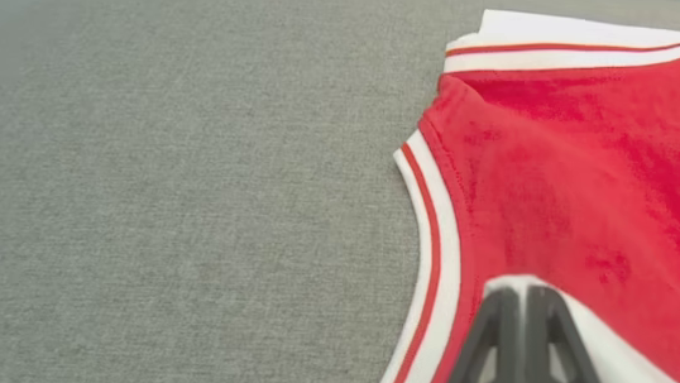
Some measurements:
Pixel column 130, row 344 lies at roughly 225 mm from the camera.
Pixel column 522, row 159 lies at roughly 245 mm from the camera.
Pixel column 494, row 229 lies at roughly 234 mm from the camera.
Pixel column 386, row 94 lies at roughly 313 mm from the camera.
